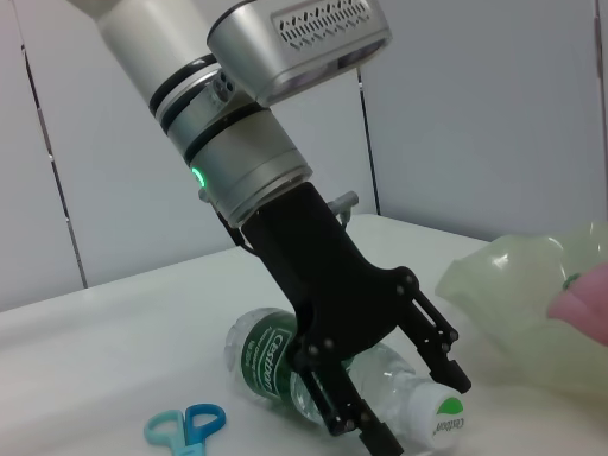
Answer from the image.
**Question:** What distance is the pink peach at column 606, row 305 from the camera at? A rough figure will do. Reply in plain English.
**Answer:** I'd say 471 mm.

**Question:** what is distance between the pink peach at column 606, row 305 and the surface at column 460, row 149
A rough figure will do. Reply in plain English.
**Answer:** Approximately 367 mm.

**Question:** Can you tell if the surface at column 1, row 304 is closer to the camera than the surface at column 339, row 236?
**Answer:** No

**Question:** Find the depth of the surface at column 369, row 329. A rough figure will do. Reply in plain English.
**Answer:** 376 mm.

**Question:** What's the camera's distance to the surface at column 48, row 266? A rough figure will do. Reply in plain English.
**Answer:** Approximately 857 mm.

**Question:** what's the real distance the surface at column 369, row 329 to the surface at column 1, row 304
A rough figure will do. Reply in plain English.
**Answer:** Around 608 mm.

**Question:** I'd like to know the distance between the surface at column 245, row 36 and the surface at column 48, row 266. A rough figure will do. Reply in plain English.
**Answer:** Best guess: 620 mm.

